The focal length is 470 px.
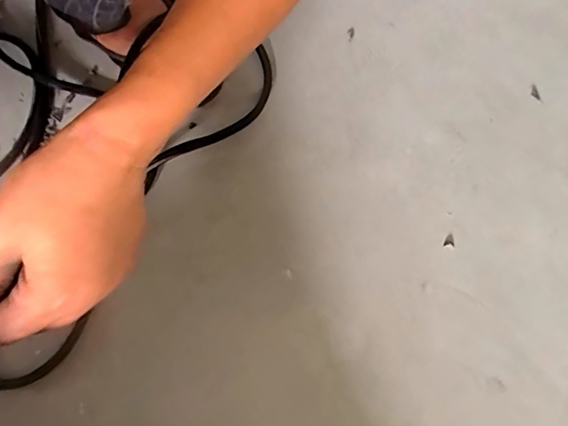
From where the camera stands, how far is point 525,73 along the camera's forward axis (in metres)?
0.47

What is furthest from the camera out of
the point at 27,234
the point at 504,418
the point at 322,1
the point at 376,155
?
the point at 322,1

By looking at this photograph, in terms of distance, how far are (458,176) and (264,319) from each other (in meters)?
0.23

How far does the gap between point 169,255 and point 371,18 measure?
330 millimetres

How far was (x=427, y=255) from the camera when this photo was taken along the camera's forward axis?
0.43m

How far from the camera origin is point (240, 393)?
1.333 feet

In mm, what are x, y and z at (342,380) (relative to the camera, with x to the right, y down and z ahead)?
(47, 131, 402)

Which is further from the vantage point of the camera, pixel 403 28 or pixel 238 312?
pixel 403 28

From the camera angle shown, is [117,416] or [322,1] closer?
[117,416]

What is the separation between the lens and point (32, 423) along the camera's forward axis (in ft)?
1.33

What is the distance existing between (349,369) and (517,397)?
0.13m

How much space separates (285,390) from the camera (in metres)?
0.40

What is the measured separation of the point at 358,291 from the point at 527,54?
307 mm

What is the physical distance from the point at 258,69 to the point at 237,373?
0.29 m

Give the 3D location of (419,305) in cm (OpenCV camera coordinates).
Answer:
(11.6, 7.6, 41.7)

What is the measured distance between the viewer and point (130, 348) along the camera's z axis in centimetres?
41.3

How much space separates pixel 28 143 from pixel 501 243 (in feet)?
1.53

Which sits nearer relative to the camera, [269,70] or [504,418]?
[504,418]

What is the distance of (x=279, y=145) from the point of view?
470 mm

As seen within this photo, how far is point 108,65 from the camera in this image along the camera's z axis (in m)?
0.51

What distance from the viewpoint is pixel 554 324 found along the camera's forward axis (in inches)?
16.08

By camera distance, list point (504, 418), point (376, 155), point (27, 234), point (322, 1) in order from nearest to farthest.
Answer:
1. point (27, 234)
2. point (504, 418)
3. point (376, 155)
4. point (322, 1)

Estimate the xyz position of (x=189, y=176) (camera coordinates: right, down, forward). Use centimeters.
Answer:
(-9.3, -3.8, 46.3)
